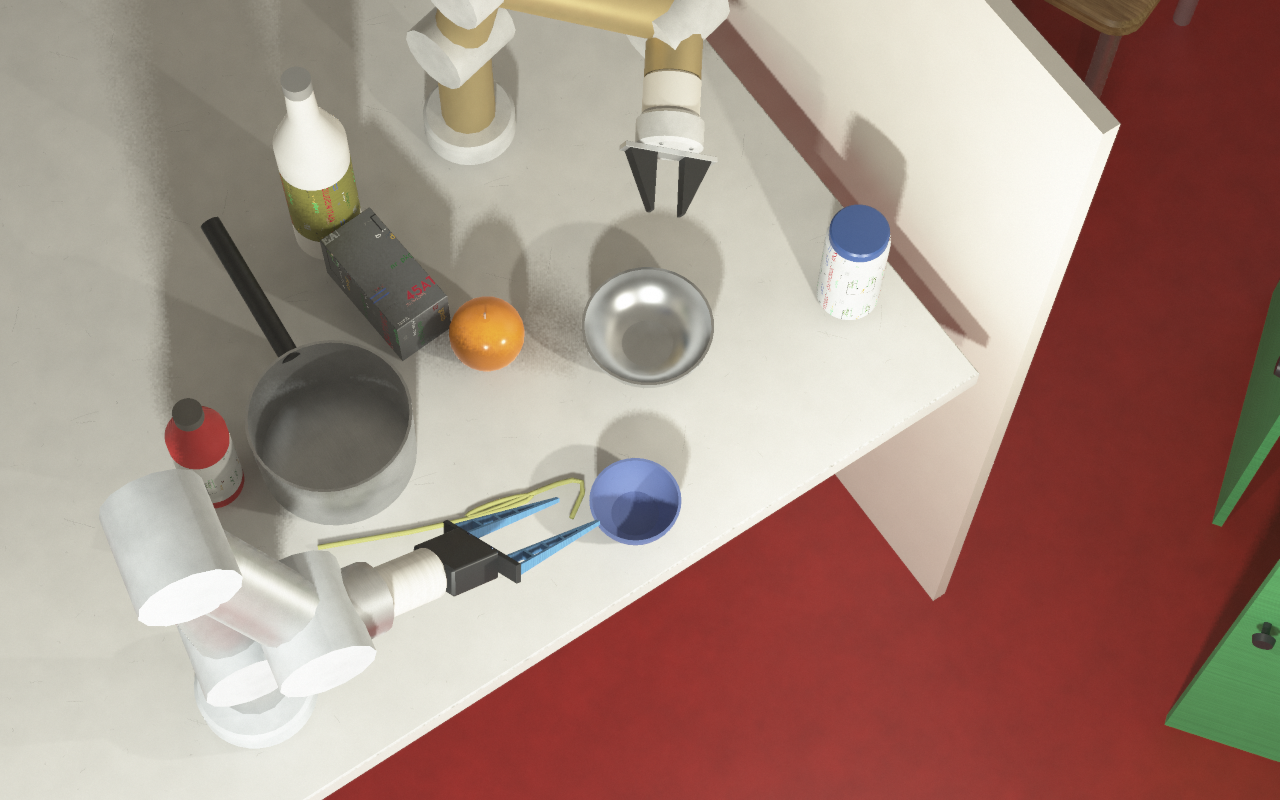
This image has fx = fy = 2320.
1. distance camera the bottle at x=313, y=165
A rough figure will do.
Around 8 feet.
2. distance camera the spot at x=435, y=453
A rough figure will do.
Around 8 feet.
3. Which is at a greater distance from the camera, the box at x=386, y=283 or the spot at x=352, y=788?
The spot at x=352, y=788.
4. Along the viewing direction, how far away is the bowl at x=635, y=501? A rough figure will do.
Around 8 feet.
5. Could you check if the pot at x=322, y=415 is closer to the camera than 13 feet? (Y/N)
Y.
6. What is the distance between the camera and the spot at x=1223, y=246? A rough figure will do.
Around 11 feet.
